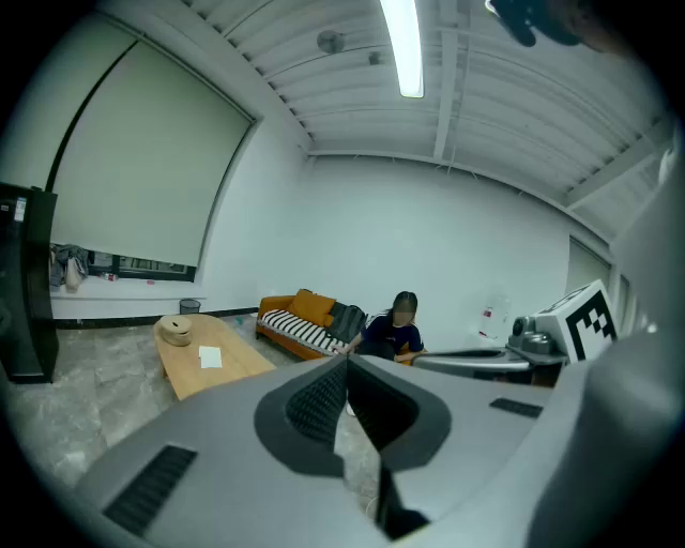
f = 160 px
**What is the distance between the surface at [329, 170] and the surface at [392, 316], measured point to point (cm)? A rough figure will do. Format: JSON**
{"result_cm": 224}

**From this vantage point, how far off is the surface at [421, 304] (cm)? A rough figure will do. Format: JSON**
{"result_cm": 167}

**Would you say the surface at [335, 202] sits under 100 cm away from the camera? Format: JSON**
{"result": false}

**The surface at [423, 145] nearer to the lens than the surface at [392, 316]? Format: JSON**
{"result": false}

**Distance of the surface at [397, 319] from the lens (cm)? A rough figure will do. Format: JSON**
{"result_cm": 113}

